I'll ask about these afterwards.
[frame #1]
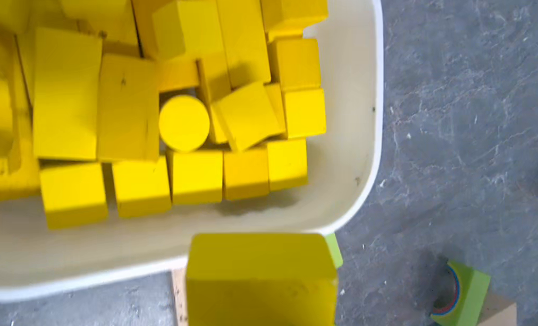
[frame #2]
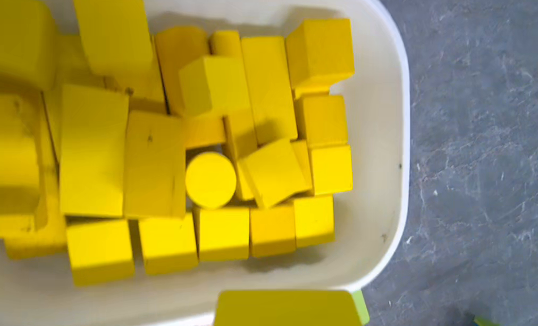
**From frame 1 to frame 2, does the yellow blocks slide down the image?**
Yes

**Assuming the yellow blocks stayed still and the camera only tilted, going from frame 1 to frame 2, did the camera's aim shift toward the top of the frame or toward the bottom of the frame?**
Toward the top of the frame

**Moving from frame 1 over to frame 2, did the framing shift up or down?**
Up

